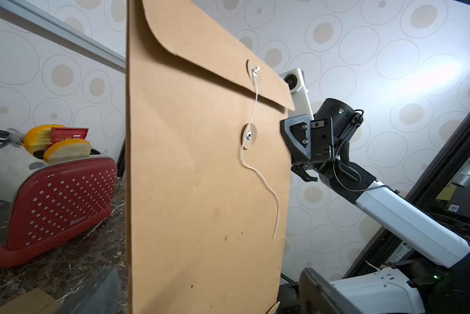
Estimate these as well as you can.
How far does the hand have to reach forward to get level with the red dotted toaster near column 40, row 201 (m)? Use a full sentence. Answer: Along the gripper's pointing direction, the red dotted toaster near column 40, row 201 lies ahead of the fingertips by 0.230 m.
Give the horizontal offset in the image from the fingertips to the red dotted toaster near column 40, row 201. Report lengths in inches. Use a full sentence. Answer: The left-right offset of the red dotted toaster near column 40, row 201 with respect to the end effector is 12.3 in left.
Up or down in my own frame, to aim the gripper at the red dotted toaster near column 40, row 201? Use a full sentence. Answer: For pointing at the red dotted toaster near column 40, row 201, the required vertical shift in the tool frame is down.
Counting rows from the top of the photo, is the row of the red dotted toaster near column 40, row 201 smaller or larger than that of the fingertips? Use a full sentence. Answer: The row number is smaller for the red dotted toaster near column 40, row 201.
